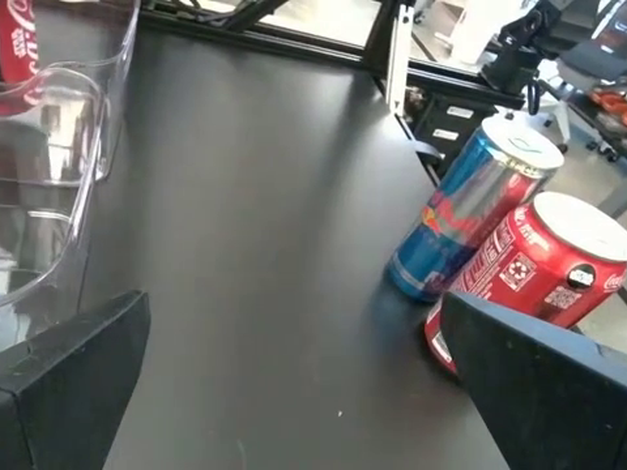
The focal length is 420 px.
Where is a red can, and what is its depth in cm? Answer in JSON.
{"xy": [532, 276], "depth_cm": 22.1}
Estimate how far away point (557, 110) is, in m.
2.886
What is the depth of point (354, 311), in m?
0.310
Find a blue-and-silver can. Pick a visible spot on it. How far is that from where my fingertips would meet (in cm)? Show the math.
Where the fingertips would meet: pixel (300, 312), depth: about 11.0 cm
Blue-and-silver can: pixel (466, 210), depth: about 27.1 cm
Forward = object depth - fingertip depth = 27.1 - 11.0 = 16.1 cm
Right of the fingertips: about 12.2 cm
Down from the fingertips: about -3.7 cm
Straight-line distance = sqrt(forward^2 + right^2 + down^2) = sqrt(16.1^2 + 12.2^2 + (-3.7)^2) = 20.5 cm
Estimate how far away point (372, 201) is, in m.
0.415
